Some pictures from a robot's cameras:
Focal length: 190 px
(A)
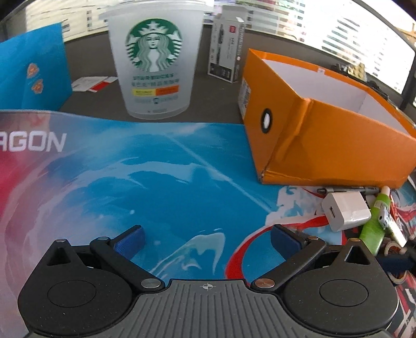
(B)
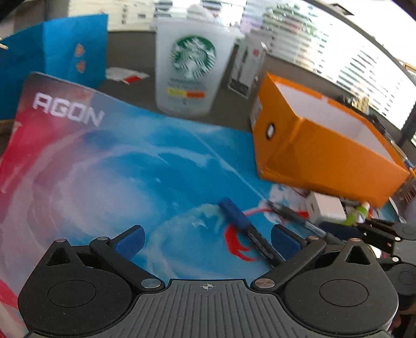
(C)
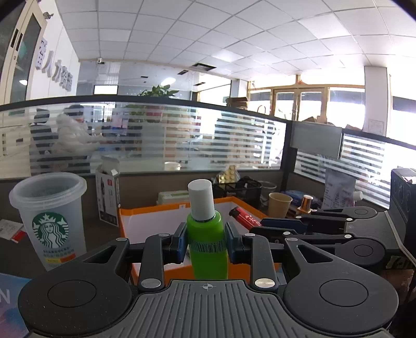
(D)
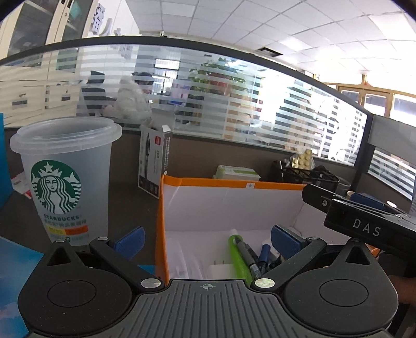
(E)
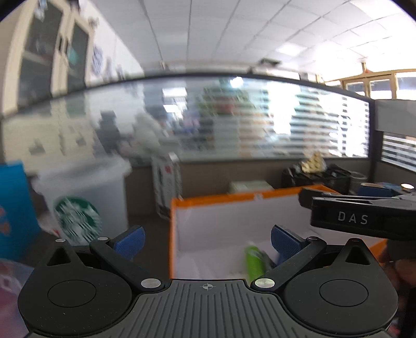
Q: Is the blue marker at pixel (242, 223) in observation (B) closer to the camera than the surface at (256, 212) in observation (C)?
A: yes
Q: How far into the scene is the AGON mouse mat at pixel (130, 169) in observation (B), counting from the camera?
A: approximately 22.4 cm
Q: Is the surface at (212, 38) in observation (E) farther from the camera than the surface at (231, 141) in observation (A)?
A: yes
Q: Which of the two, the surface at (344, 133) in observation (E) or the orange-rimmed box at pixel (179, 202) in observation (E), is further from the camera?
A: the surface at (344, 133) in observation (E)
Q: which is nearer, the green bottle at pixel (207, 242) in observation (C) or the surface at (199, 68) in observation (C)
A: the green bottle at pixel (207, 242) in observation (C)
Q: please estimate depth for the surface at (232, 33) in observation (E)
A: approximately 268.5 cm
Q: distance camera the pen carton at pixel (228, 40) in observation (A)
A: approximately 33.4 cm
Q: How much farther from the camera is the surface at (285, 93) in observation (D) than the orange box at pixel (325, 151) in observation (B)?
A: 22.0 cm
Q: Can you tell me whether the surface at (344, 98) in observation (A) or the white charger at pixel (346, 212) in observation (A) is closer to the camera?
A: the white charger at pixel (346, 212) in observation (A)
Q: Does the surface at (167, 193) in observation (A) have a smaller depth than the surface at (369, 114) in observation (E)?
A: yes
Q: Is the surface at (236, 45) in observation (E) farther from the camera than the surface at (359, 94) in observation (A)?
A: yes
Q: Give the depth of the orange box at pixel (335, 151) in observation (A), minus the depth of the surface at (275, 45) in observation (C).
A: -255.7 cm
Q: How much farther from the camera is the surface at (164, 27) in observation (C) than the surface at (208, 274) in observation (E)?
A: 208.5 cm
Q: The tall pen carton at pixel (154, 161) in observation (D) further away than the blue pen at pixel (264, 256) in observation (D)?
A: yes
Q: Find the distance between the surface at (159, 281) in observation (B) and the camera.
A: approximately 6.1 cm
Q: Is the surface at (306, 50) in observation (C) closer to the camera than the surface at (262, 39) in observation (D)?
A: yes
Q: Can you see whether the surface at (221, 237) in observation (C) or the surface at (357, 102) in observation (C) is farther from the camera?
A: the surface at (357, 102) in observation (C)
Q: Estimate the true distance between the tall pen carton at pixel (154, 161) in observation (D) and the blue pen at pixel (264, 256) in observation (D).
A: approximately 26.9 cm
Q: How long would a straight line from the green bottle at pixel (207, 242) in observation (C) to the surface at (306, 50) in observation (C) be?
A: approximately 378.2 cm
